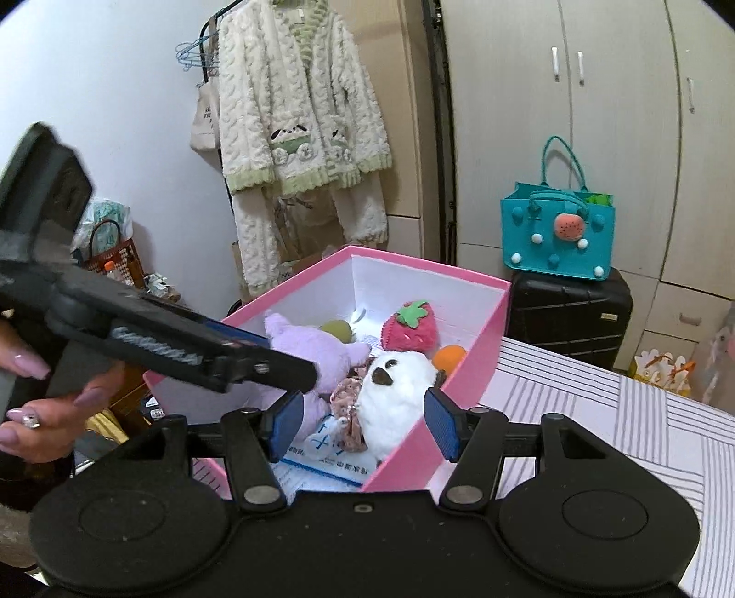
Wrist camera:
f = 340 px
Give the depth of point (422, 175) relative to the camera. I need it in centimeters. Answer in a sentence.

Point (422, 175) is at a depth of 109.3 centimeters.

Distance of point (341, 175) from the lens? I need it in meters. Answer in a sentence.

The range from the camera to point (341, 175) is 0.967 meters.

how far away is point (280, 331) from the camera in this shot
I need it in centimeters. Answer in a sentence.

From where the picture was taken, point (280, 331) is about 30.3 centimeters away.

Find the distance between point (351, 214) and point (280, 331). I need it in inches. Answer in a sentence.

The 3D distance between point (351, 214) and point (280, 331) comes to 37.6 inches.

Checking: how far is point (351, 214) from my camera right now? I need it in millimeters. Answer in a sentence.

From where the picture was taken, point (351, 214) is about 1179 millimeters away.

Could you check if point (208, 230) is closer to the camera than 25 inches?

nope

